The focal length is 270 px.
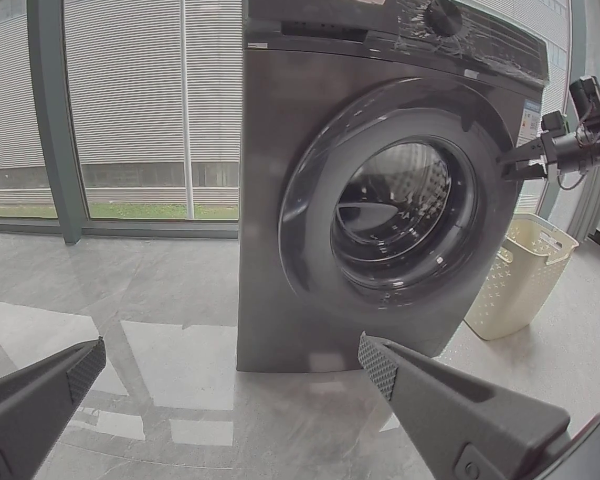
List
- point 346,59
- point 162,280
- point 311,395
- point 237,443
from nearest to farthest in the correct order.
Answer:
point 346,59
point 237,443
point 311,395
point 162,280

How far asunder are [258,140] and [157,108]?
84.3 centimetres

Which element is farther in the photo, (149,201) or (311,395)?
(149,201)

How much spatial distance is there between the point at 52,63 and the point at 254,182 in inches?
42.04

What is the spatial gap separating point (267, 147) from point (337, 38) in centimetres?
18.2

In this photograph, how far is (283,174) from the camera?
40.7cm

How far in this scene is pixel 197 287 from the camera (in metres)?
0.927

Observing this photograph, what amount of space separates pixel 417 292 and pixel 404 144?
333 mm

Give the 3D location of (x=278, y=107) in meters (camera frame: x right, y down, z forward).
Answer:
(-0.024, -0.183, 0.351)

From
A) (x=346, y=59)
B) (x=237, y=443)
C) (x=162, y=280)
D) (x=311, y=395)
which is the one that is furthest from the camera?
(x=162, y=280)

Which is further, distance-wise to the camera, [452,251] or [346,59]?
[452,251]

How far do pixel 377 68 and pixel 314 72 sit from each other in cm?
9.3

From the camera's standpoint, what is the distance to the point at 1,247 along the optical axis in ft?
2.694

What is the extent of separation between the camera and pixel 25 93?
680 mm

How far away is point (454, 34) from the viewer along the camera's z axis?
0.327m

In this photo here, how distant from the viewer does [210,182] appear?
1.143 meters

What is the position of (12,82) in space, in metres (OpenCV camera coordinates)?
(-1.238, -0.691, 0.629)

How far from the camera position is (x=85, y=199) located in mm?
1029

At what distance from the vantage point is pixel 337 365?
706mm

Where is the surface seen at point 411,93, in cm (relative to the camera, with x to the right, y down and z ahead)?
(17.9, -21.3, 37.6)

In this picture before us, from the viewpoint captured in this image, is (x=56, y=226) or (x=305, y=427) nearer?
(x=305, y=427)

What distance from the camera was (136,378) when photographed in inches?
22.87

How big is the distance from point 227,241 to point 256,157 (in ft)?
2.897
